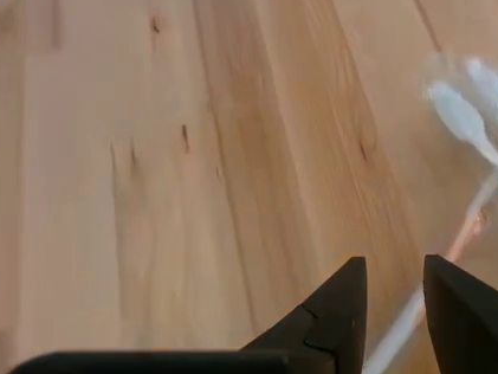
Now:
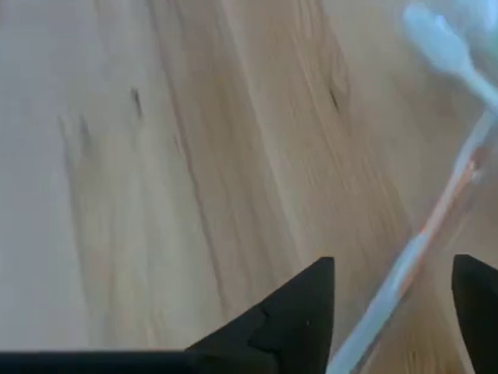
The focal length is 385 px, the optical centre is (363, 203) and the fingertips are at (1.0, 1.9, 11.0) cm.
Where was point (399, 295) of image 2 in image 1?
[413, 326]
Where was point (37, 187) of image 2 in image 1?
[83, 205]
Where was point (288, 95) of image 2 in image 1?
[322, 144]
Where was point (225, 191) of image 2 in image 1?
[260, 222]
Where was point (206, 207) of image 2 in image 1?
[242, 236]
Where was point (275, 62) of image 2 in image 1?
[312, 115]
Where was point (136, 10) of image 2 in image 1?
[190, 56]
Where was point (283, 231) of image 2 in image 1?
[311, 264]
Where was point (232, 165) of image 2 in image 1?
[268, 200]
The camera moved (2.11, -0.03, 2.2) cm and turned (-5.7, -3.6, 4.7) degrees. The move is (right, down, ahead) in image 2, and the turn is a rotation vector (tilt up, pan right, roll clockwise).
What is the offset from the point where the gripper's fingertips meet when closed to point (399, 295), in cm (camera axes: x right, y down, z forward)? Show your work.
Match in image 1: (413, 326)
Lens distortion: small
Without the rotation = (413, 326) rotated by (5.7, 3.6, -4.7) degrees = (444, 281)
Parallax in x = 444 − 399 = 45 px
Pixels from centre = 444 − 363 = 81 px
Depth = (focal length × move right − pixels from centre × move ahead) ÷ parallax = (385 × 2.11 − 81 × 2.2) ÷ 45 = (812.35 − 178.2) ÷ 45 = 634.15 ÷ 45 = 14.1 cm
Right of the camera = (x − centre x) × depth ÷ focal length = (399 − 363) × 14.1 ÷ 385 = 1.3 cm
Down from the camera = (y − centre y) × depth ÷ focal length = (295 − 203) × 14.1 ÷ 385 = 3.4 cm
Offset = (right, down, depth) − fingertips = (1.3, 3.4, 14.1) − (1.0, 1.9, 11.0) = (0.3, 1.5, 3.1) cm
Is that point where the fingertips would close? no
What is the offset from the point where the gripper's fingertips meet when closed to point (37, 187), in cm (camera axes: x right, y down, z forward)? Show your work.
Match in image 1: (83, 205)
Lens distortion: small
Without the rotation = (83, 205) rotated by (5.7, 3.6, -4.7) degrees = (118, 188)
Parallax in x = 118 − 37 = 81 px
Pixels from centre = 118 − 363 = -245 px
Depth = (focal length × move right − pixels from centre × move ahead) ÷ parallax = (385 × 2.11 − (-245) × 2.2) ÷ 81 = (812.35 − (-539)) ÷ 81 = 1351.35 ÷ 81 = 16.7 cm
Right of the camera ≈ -14.4 cm
Down from the camera ≈ -0.7 cm
Offset = (right, down, depth) − fingertips = (-14.4, -0.7, 16.7) − (1.0, 1.9, 11.0) = (-15.4, -2.6, 5.7) cm
Is that point where the fingertips would close? no
